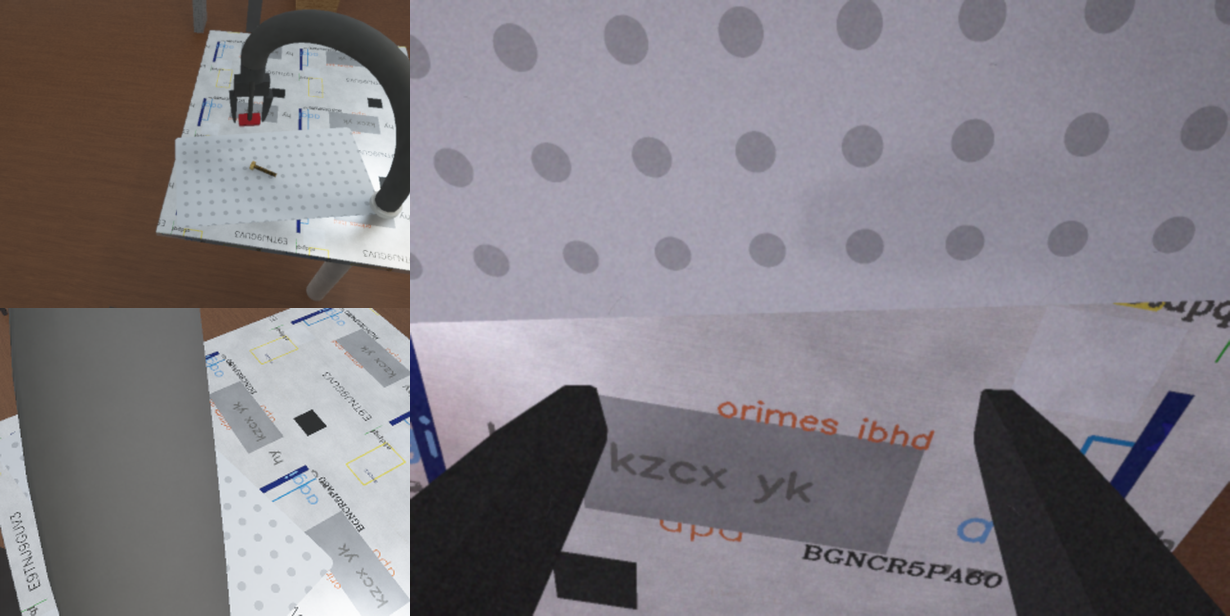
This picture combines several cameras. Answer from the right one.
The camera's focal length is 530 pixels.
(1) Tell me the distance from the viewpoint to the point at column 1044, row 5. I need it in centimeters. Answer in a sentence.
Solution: The point at column 1044, row 5 is at a depth of 16.8 cm.
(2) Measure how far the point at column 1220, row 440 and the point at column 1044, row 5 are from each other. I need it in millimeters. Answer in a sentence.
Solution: The 3D distance between the point at column 1220, row 440 and the point at column 1044, row 5 comes to 216 mm.
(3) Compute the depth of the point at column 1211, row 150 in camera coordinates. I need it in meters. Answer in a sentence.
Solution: The z-distance from the camera to the point at column 1211, row 150 is 0.187 m.
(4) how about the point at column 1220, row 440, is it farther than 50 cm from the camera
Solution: No.
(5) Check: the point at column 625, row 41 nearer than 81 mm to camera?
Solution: No.
